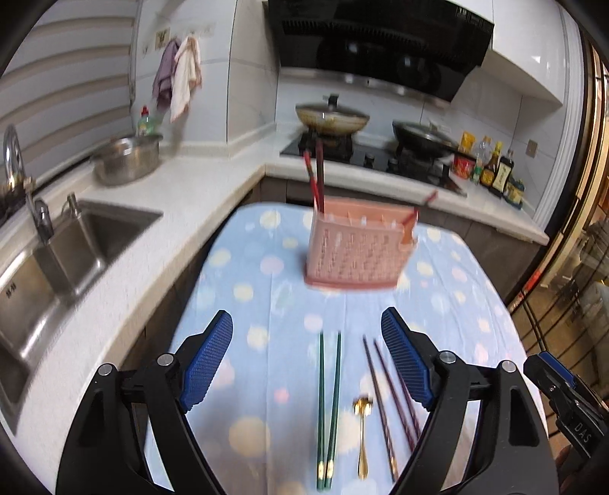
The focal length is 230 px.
Measured from the camera, the closer of the spot at (305,134) and the spot at (210,195) is the spot at (210,195).
Of the spot at (311,310) and the spot at (226,412), the shallower in depth is the spot at (226,412).
The spot at (471,101) lies at roughly 0.861 m from the camera.
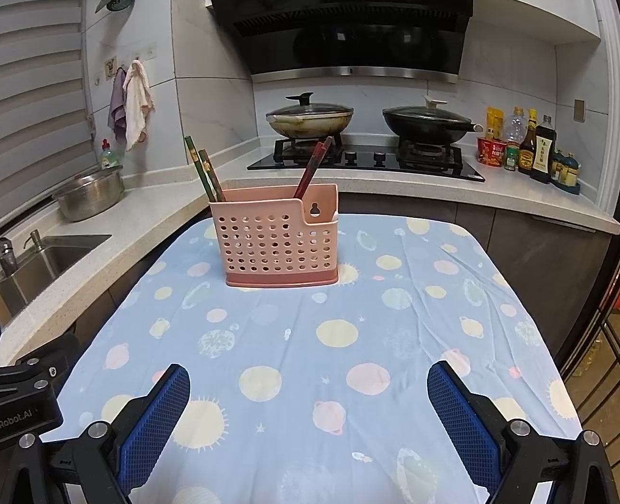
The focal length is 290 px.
Measured from the camera, the closer of the spot at (310,477) and the spot at (458,185) is the spot at (310,477).
Of the spot at (127,138) and the spot at (257,71), the shallower in depth is the spot at (127,138).
The spot at (468,244) lies at roughly 0.563 m from the camera.
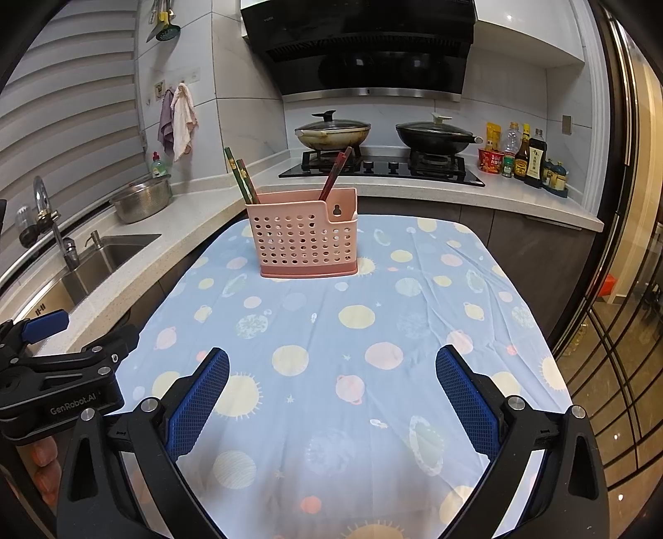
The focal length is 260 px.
Measured from the camera, the closer of the spot at (272,259) and the spot at (218,452) is the spot at (218,452).
Of the spot at (217,111) and the spot at (350,414), the shallower in depth is the spot at (350,414).
The spot at (288,465) lies at roughly 0.206 m from the camera.
